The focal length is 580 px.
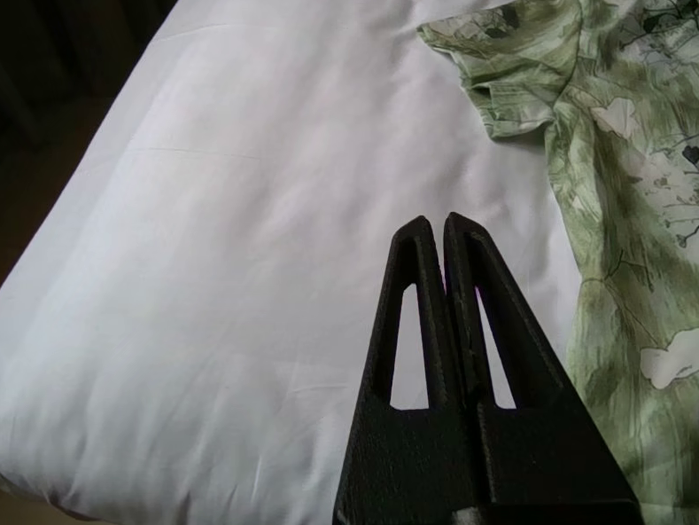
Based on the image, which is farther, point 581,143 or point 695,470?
point 581,143

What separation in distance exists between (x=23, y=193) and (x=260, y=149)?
3.771 feet

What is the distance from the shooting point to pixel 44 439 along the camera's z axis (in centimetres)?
30.0

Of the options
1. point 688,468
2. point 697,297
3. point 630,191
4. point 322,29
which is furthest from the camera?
point 322,29

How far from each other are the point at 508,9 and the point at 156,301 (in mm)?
430

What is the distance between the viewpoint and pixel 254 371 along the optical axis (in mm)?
307

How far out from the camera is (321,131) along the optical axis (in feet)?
1.389

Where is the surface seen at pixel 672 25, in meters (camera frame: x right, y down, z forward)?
(0.314, -0.230, 0.531)

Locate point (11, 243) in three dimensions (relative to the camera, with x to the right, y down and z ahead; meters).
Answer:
(-0.708, -0.040, 1.243)

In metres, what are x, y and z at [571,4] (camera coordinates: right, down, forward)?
(0.215, -0.248, 0.536)

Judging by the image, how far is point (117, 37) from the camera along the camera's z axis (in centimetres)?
143.1

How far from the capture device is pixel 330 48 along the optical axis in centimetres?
49.0

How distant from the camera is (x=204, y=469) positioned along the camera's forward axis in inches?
11.24

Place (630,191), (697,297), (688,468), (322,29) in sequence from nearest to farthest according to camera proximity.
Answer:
(688,468)
(697,297)
(630,191)
(322,29)

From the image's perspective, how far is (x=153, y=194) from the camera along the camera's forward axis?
375mm

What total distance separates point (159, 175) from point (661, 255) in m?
0.341

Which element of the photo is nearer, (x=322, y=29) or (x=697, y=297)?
(x=697, y=297)

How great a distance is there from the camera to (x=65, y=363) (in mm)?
312

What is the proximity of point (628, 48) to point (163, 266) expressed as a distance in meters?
0.449

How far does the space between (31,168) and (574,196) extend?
1.356 metres

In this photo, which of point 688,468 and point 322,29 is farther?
point 322,29

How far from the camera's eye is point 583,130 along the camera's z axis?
41.2 centimetres

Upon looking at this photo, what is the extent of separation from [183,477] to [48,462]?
7.3 cm
